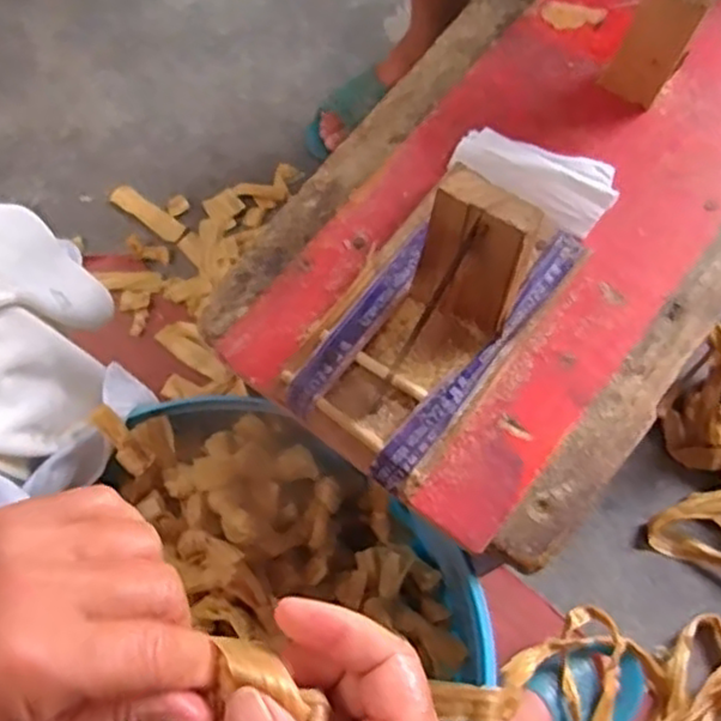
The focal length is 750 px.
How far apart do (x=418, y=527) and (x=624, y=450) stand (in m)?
0.15

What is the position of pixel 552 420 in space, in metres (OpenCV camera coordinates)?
(0.095, 0.030, 0.378)

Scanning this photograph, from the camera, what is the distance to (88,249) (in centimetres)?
90.0

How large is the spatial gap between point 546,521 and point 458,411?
74mm

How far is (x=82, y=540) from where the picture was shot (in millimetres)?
253

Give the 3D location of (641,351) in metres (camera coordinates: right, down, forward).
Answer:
(0.148, -0.004, 0.407)

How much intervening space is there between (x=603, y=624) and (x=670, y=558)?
11.7 centimetres

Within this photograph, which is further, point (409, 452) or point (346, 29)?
point (346, 29)

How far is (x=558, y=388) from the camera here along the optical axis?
15.19 inches

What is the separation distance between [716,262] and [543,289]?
115 millimetres

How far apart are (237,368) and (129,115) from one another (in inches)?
28.01

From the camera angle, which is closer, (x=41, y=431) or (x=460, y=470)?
(x=460, y=470)

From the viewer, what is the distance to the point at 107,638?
0.751 ft

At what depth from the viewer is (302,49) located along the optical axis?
3.326 ft

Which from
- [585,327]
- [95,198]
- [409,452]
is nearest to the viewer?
[409,452]

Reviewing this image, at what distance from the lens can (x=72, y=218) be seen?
3.003ft

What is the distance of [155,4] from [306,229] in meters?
0.79

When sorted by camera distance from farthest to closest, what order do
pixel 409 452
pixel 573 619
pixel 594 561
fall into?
pixel 594 561
pixel 573 619
pixel 409 452

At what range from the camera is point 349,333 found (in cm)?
36.6

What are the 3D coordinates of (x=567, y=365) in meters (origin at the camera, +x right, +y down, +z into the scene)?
(0.105, 0.003, 0.390)

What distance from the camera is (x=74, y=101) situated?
980mm

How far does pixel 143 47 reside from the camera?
1021mm
